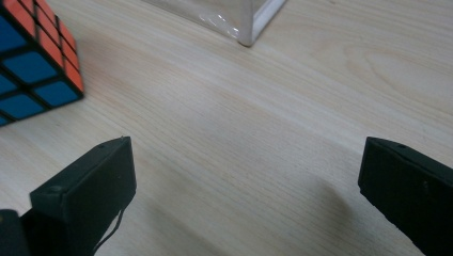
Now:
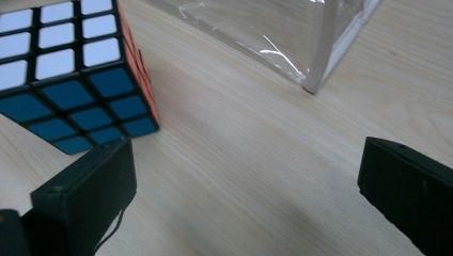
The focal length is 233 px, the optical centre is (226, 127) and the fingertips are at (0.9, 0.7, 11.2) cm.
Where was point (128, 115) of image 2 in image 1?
[36, 79]
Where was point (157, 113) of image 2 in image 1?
[81, 81]
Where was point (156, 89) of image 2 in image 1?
[83, 58]
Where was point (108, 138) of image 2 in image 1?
[22, 109]
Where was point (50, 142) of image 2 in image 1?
out of view
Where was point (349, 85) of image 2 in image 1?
[287, 36]
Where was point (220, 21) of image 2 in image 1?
out of view
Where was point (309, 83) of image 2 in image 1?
[242, 36]
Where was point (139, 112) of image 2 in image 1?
[48, 74]
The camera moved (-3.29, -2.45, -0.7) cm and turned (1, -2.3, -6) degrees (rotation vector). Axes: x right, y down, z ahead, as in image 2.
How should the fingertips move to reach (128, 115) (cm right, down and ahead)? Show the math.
Same point in image 1: (36, 79)
Lens distortion: small
With the camera's turn undone = (36, 79) rotated by (-1, 2.3, 6) degrees = (57, 66)
Shift in x = 57 - 128 = -71 px
Pixels from centre = 57 - 226 = -169 px
Depth = (focal length × move right - pixels from centre × move ahead) / shift = (233 × (-3.29) - (-169) × (-0.7)) / (-71) = (-766.57 - 118.3) / (-71) = -884.87 / (-71) = 12.5 cm
Right of the camera = (x - centre x) × depth / focal length = (128 - 226) × 12.5 / 233 = -5.3 cm
Down from the camera = (y - centre y) × depth / focal length = (115 - 127) × 12.5 / 233 = -0.6 cm
Offset = (right, down, depth) - fingertips = (-5.3, -0.6, 12.5) - (0.9, 0.7, 11.2) = (-6.2, -1.3, 1.3) cm
Between the fingers? no
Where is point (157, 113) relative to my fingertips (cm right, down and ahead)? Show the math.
Same point in image 1: (81, 81)
Lens distortion: small
With the camera's turn undone = (81, 81) rotated by (-1, 2.3, 6) degrees = (99, 72)
Shift in x = 99 - 157 = -58 px
Pixels from centre = 99 - 226 = -127 px
Depth = (focal length × move right - pixels from centre × move ahead) / shift = (233 × (-3.29) - (-127) × (-0.7)) / (-58) = (-766.57 - 88.9) / (-58) = -855.47 / (-58) = 14.7 cm
Right of the camera = (x - centre x) × depth / focal length = (157 - 226) × 14.7 / 233 = -4.4 cm
Down from the camera = (y - centre y) × depth / focal length = (113 - 127) × 14.7 / 233 = -0.9 cm
Offset = (right, down, depth) - fingertips = (-4.4, -0.9, 14.7) - (0.9, 0.7, 11.2) = (-5.3, -1.6, 3.5) cm
Between the fingers? no
